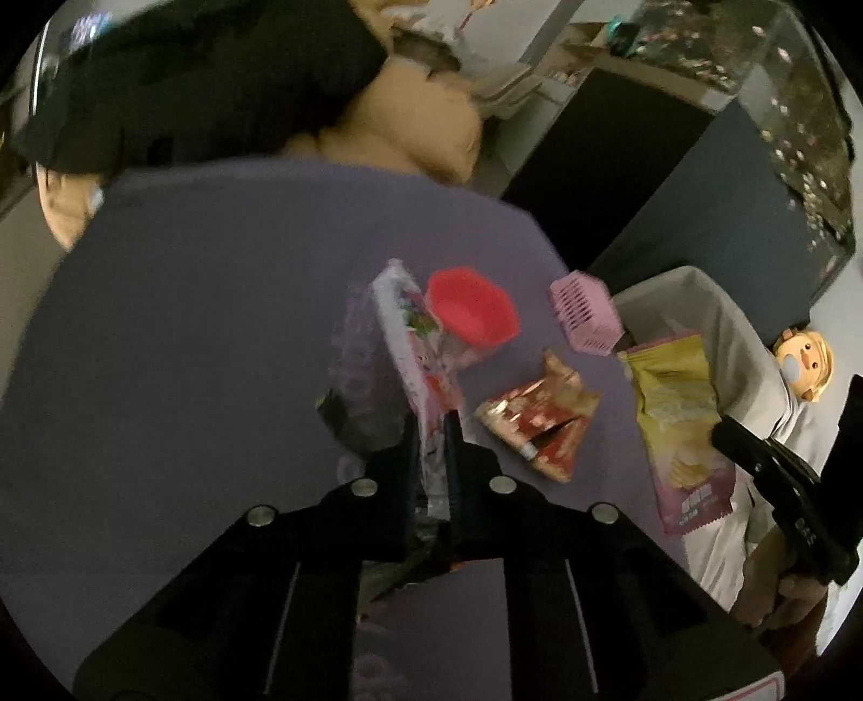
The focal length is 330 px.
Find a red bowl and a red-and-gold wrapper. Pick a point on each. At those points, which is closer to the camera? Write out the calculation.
Red bowl: at (475, 313), depth ≈ 24.6 cm
Red-and-gold wrapper: at (540, 420), depth ≈ 19.9 cm
Depths: 19.9 < 24.6
Closer: red-and-gold wrapper
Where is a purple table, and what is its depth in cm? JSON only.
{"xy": [188, 350], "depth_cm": 15.6}
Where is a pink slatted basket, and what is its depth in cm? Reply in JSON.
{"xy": [586, 313], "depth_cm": 28.5}
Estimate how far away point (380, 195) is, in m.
0.321
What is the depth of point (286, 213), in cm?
25.3
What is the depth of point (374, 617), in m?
0.115
